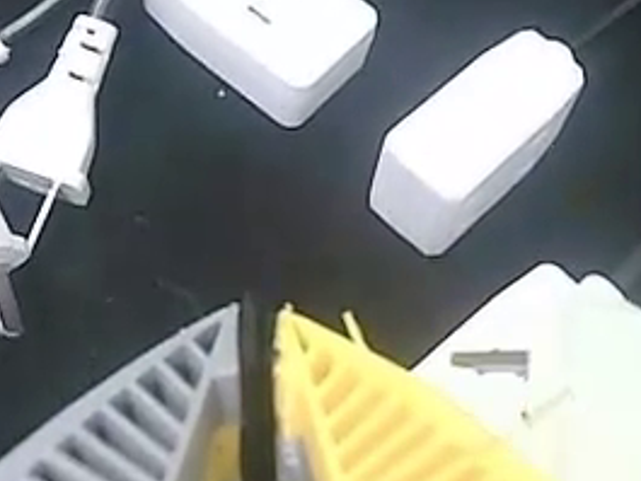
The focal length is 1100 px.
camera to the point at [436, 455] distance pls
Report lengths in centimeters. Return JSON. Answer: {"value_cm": 9.8}
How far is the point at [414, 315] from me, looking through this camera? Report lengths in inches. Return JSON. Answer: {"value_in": 9.2}
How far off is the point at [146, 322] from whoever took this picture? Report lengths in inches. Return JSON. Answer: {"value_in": 8.8}
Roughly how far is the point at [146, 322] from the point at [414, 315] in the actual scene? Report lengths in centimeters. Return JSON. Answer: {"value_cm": 5.6}
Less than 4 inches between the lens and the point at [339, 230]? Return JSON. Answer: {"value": false}
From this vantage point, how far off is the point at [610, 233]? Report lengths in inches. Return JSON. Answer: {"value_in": 9.9}
